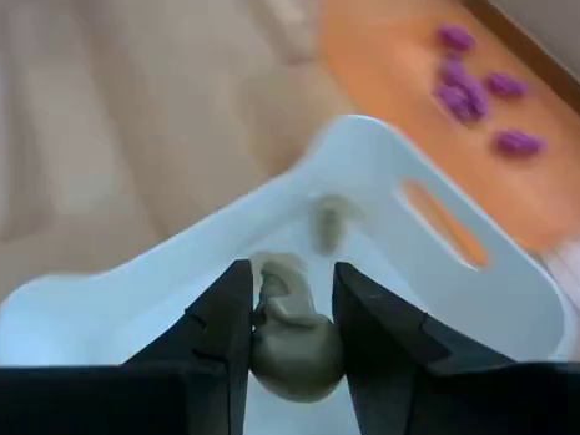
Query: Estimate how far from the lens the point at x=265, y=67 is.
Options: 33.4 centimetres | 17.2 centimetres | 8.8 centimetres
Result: 33.4 centimetres
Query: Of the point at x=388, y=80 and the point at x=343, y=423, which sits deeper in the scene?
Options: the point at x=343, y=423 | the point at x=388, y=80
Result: the point at x=388, y=80
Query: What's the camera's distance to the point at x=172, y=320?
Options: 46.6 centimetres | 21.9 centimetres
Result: 21.9 centimetres
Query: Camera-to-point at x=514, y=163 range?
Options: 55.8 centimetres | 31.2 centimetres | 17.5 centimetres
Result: 31.2 centimetres
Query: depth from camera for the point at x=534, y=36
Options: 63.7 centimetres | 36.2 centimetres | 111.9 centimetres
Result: 36.2 centimetres
